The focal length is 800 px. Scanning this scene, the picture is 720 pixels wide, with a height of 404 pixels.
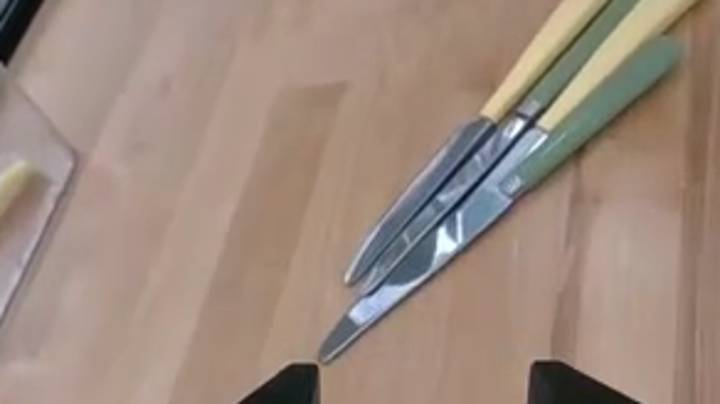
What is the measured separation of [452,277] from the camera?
0.365 meters

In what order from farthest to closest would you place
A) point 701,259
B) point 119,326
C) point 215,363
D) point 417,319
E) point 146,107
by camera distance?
point 146,107 → point 119,326 → point 215,363 → point 417,319 → point 701,259

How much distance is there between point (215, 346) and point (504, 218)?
157mm

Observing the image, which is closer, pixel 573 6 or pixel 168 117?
pixel 573 6

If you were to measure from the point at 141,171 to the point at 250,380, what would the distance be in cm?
19.5

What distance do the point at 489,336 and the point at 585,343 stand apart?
4.1 centimetres

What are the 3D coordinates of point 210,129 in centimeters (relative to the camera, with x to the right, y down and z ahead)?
(-9.5, -4.5, 51.1)

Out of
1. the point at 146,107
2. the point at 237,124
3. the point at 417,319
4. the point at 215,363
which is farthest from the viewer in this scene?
the point at 146,107

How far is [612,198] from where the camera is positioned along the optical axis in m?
0.354

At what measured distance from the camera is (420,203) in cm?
39.8

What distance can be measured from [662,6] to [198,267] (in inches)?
10.78

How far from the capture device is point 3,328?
19.05 inches

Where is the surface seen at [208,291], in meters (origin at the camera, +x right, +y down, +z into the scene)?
(-0.082, 0.049, 0.427)

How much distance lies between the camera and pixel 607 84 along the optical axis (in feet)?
1.265

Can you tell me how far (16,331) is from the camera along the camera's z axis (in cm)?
47.7

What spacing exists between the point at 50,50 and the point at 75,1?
0.191 ft

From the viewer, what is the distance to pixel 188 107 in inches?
21.13

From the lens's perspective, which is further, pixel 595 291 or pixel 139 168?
pixel 139 168

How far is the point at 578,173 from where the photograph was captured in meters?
0.370

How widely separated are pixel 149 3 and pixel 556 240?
1.375 ft

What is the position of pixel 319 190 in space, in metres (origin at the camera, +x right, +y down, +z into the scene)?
(-0.022, -0.005, 0.436)

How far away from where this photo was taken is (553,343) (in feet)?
1.061

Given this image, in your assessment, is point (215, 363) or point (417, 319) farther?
point (215, 363)
